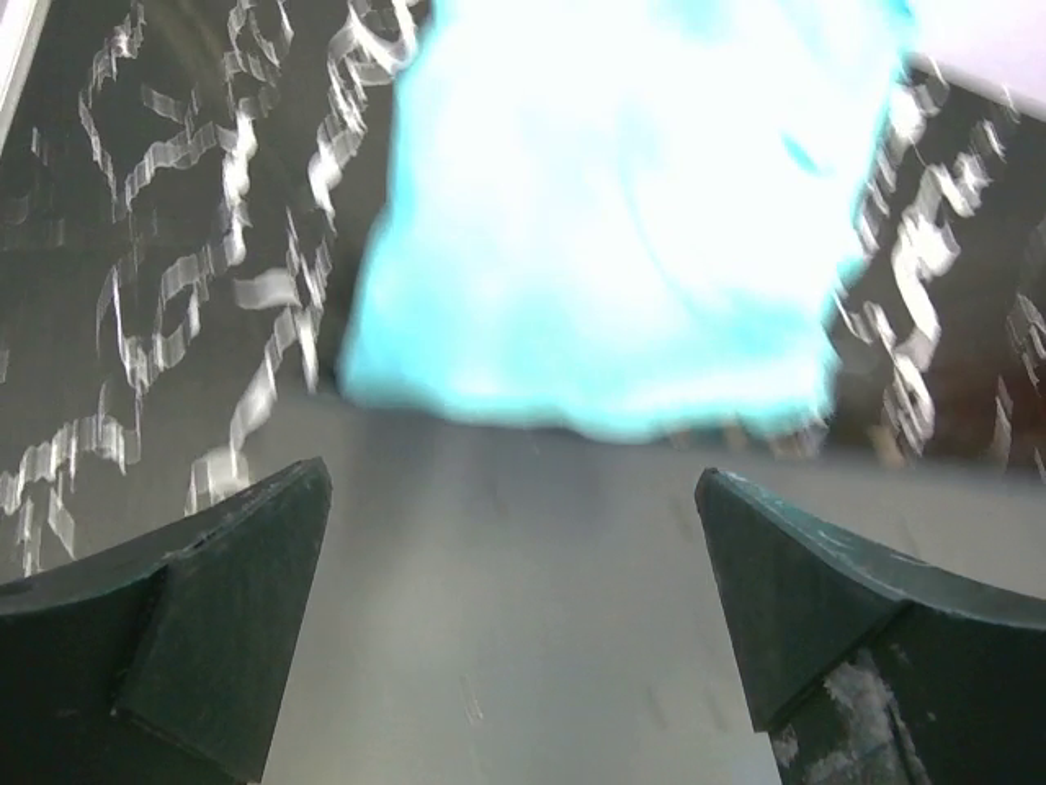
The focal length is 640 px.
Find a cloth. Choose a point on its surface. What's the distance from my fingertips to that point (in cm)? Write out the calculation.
Where the fingertips would meet: at (517, 481), depth ≈ 14.9 cm
Cloth: at (621, 215), depth ≈ 25.0 cm
Ahead = object depth - fingertip depth = 25.0 - 14.9 = 10.1 cm
Right of the fingertips ≈ 4.0 cm
Down from the fingertips ≈ -9.1 cm
Total distance = √(ahead² + right² + down²) = √(10.1² + 4.0² + (-9.1)²) = 14.2 cm
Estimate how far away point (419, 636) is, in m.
0.217
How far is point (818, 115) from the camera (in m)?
0.261
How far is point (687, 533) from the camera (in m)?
0.228
